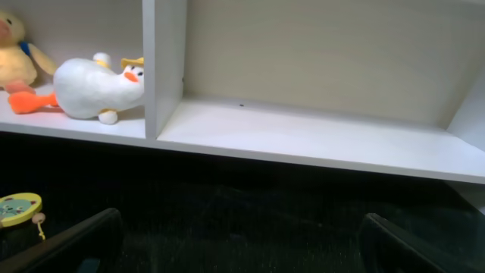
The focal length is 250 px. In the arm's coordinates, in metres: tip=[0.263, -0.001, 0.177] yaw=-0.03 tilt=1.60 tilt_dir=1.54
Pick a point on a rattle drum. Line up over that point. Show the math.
Rattle drum: pixel (18, 208)
Spot straight below the gripper: below the picture
Gap right in the picture ≈ -0.241 m
Gap up in the picture ≈ 0.135 m
Picture right, in the arm's axes = (cos(yaw), sin(yaw)) = (cos(-0.03), sin(-0.03)) = (1.000, -0.030)
Picture up, in the arm's axes = (-sin(yaw), cos(yaw)) = (0.030, 1.000)
Move = gap right × picture right + gap up × picture up = -0.241 × (1.000, -0.030) + 0.135 × (0.030, 1.000) = (-0.237, 0.142) m
New position = tip + move = (0.263, -0.001) + (-0.237, 0.142) = (0.026, 0.141) m
Length of the move = √((-0.237)² + 0.142²) = 0.276 m
Lined up already (within 0.02 m)? 0.276 ≥ 0.02, so no
